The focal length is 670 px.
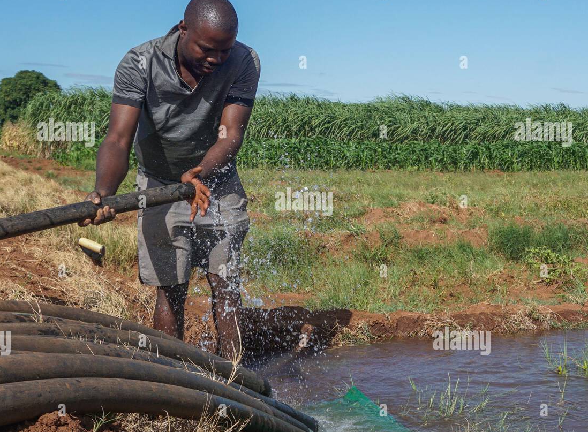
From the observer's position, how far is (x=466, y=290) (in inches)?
251

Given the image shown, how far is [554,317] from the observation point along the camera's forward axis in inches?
224

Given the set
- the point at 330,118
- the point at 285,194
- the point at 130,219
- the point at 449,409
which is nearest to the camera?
the point at 449,409

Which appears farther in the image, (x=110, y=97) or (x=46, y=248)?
(x=110, y=97)

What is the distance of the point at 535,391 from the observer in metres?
4.13

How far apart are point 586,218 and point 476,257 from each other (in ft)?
9.63

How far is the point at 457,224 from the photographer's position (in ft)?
29.0

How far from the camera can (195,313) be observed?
5465 mm

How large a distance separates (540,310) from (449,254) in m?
1.67

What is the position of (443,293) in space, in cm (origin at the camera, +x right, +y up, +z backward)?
(139, -72, -620)

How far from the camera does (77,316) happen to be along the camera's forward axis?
319cm

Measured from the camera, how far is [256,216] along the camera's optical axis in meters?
9.35

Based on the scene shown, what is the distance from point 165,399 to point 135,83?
1836mm

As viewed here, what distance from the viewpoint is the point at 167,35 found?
3.64m

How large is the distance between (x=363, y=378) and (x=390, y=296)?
1632mm

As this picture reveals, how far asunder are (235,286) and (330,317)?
180cm

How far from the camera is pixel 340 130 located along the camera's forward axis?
71.7 feet

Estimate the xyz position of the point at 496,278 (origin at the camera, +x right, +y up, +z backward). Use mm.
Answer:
(1983, -614, -6529)

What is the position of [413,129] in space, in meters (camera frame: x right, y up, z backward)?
(4.02, 2.91, -22.59)

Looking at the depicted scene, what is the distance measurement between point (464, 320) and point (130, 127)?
3.30 metres

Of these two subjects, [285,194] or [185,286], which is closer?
[185,286]

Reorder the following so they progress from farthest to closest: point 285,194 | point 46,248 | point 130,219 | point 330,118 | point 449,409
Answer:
point 330,118 > point 285,194 > point 130,219 > point 46,248 > point 449,409

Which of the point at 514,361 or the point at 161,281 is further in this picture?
the point at 514,361
